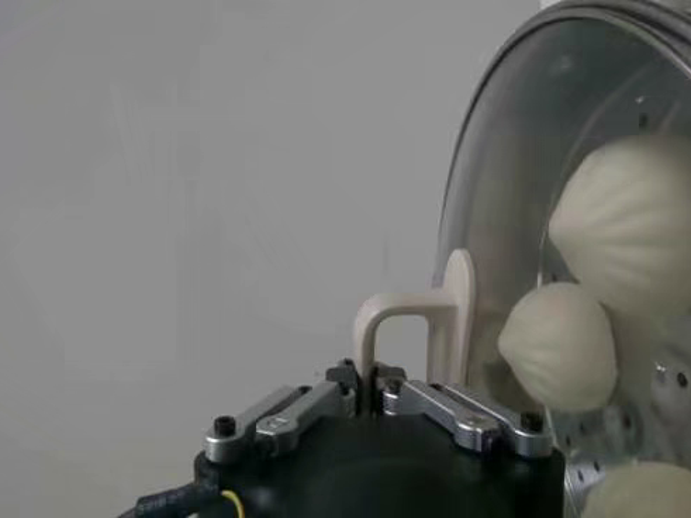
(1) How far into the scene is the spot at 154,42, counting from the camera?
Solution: 50.8 centimetres
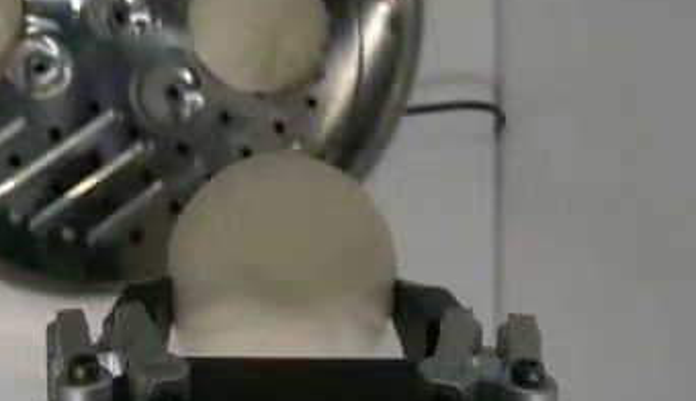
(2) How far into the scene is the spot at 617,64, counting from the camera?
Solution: 51.1 centimetres
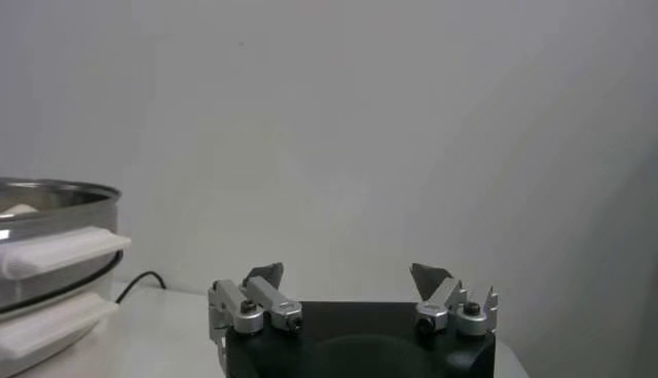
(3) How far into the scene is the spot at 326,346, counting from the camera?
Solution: 13.4 centimetres
